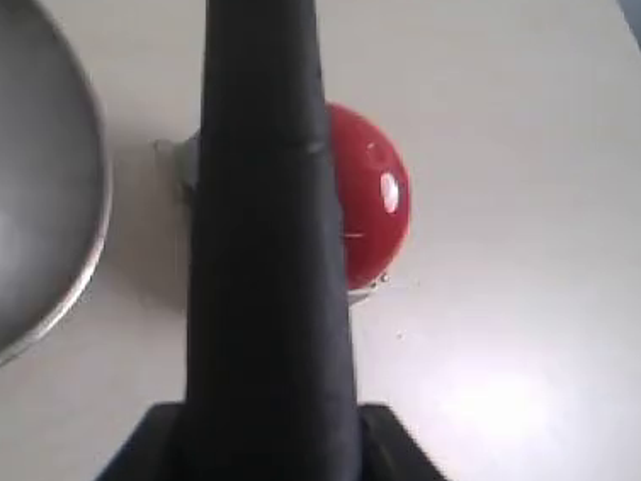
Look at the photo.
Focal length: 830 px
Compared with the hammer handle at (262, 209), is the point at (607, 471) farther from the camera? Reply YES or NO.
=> YES
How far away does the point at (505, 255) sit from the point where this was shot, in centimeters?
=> The point at (505, 255) sits about 54 centimeters away.
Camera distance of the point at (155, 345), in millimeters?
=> About 324 millimeters from the camera.
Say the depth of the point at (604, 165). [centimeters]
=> Maybe 71 centimeters.
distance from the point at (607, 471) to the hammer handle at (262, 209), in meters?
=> Estimated: 0.47 meters.
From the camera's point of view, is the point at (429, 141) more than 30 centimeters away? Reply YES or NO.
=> YES
